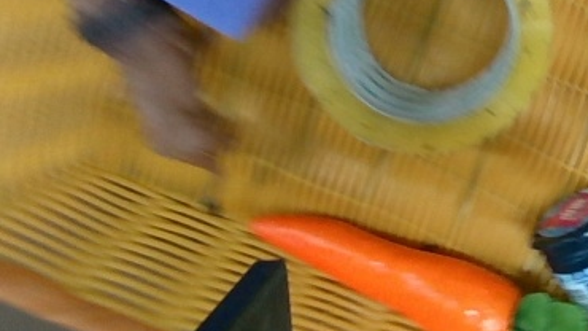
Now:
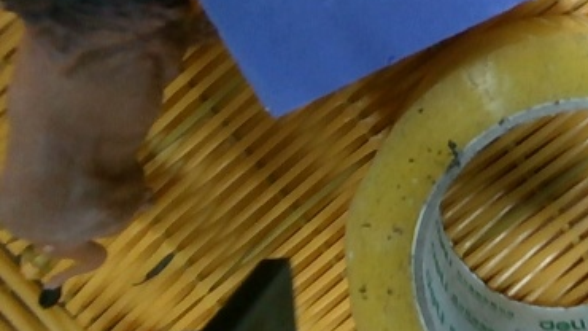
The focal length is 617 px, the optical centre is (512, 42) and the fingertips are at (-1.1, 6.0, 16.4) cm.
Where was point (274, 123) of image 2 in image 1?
[273, 70]
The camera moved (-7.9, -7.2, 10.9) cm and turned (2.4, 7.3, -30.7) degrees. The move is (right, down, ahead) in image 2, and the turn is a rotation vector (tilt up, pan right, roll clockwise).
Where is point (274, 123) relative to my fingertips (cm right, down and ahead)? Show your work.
In image 1: (273, 70)
Lens distortion: small
With the camera's turn undone = (273, 70) rotated by (-2.4, -7.3, 30.7) degrees = (195, -58)
Disparity in y = -58 - 123 = -181 px
Pixels from centre = -58 - 42 = -100 px
Depth = (focal length * move down - pixels from centre * move ahead) / disparity = (617 * (-7.2) - (-100) * 10.9) / (-181) = (-4442.4 - (-1090)) / (-181) = -3352.4 / (-181) = 18.5 cm
Right of the camera = (x - centre x) * depth / focal length = (274 - 512) * 18.5 / 617 = -7.1 cm
Down from the camera = (y - centre y) * depth / focal length = (123 - 42) * 18.5 / 617 = 2.4 cm
From the fingertips = (right, down, depth) - fingertips = (-7.1, 2.4, 18.5) - (-1.1, 6.0, 16.4) = (-6.0, -3.6, 2.1) cm
If I closed now, would that point be between the fingertips? no
